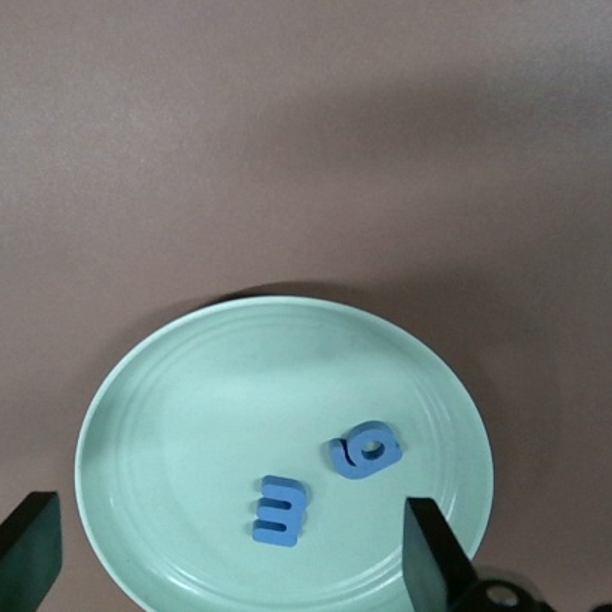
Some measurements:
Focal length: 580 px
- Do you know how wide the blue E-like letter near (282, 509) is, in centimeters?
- 2.5 cm
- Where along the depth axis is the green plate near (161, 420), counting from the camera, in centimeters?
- 29.4 cm
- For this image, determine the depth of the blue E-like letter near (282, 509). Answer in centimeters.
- 29.9 cm
